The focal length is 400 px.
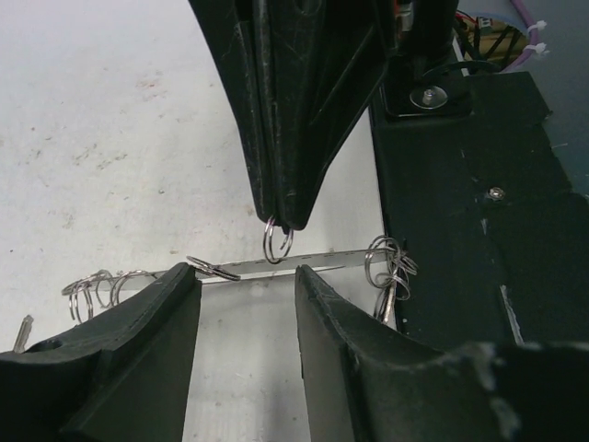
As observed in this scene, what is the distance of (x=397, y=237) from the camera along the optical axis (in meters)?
0.29

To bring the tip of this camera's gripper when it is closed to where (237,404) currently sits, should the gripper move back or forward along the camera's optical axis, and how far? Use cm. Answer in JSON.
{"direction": "forward", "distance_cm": 8.3}

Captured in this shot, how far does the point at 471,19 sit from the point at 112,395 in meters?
0.49

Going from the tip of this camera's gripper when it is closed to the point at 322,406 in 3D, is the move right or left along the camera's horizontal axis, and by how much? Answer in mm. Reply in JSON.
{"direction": "right", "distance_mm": 25}

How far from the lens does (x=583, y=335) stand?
0.24 meters

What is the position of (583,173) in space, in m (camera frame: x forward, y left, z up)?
(0.304, -0.206, 0.034)

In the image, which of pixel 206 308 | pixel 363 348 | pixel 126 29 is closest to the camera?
pixel 363 348

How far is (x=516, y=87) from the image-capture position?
1.179ft

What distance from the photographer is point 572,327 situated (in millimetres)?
244

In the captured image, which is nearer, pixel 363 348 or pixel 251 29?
pixel 363 348

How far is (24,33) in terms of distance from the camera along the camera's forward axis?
50.4cm

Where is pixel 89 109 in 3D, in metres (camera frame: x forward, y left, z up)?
(0.398, 0.214, 0.117)

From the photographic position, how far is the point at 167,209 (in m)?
0.32

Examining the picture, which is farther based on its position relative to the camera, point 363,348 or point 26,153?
point 26,153

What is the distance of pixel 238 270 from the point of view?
0.28 m

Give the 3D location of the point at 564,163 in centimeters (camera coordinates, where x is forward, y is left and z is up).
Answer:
(31.0, -19.8, 4.2)

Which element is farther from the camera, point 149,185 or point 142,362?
point 149,185

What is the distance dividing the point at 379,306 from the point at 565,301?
0.11 meters

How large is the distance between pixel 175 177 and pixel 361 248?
0.547 feet

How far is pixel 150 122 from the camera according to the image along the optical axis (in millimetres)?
377

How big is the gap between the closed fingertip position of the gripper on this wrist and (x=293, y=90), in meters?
0.07

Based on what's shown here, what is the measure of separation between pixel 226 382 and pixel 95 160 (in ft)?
0.79

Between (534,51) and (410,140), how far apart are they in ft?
0.52

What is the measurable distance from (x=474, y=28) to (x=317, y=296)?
427mm

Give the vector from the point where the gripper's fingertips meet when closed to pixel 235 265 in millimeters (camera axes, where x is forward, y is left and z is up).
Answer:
(135, 24, -13)

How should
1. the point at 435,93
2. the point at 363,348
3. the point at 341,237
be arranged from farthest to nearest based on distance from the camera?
the point at 435,93, the point at 341,237, the point at 363,348

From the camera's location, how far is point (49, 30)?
50.1cm
